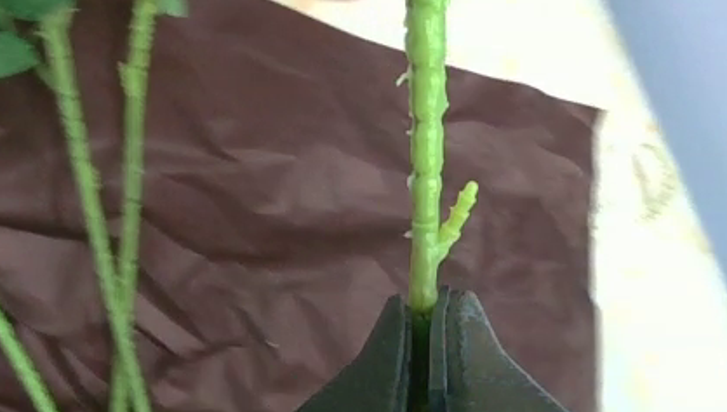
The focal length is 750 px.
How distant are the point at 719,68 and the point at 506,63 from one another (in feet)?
0.903

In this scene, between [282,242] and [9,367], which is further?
[282,242]

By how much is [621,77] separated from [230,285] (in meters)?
0.480

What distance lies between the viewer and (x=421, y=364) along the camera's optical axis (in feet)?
0.364

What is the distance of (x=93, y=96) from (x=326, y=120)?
129 mm

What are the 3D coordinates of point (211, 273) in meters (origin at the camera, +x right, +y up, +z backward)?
(-0.070, -0.032, -0.361)

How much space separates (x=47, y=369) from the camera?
0.300 m

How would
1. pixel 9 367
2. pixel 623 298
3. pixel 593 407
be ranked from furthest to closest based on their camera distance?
pixel 623 298
pixel 593 407
pixel 9 367

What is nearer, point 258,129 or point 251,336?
point 251,336

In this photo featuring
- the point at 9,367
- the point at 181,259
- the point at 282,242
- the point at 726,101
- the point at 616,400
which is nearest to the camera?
the point at 9,367

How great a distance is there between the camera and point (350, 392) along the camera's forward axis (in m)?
0.095

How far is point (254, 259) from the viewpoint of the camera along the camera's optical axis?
0.377 m

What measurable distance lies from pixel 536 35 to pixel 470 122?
0.620 ft

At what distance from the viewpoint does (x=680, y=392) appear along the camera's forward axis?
0.568 m

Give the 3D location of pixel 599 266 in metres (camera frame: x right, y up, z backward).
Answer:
(0.181, -0.047, -0.563)

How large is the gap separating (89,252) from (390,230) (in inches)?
6.64

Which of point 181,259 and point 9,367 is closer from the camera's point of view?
point 9,367

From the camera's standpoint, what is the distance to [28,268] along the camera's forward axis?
12.17 inches

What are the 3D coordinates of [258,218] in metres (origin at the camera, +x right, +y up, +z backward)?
(-0.053, -0.006, -0.391)

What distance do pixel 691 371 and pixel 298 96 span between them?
1.291ft

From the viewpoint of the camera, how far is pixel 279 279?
380 millimetres

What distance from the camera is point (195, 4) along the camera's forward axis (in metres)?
0.415

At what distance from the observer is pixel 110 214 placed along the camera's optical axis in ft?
1.101
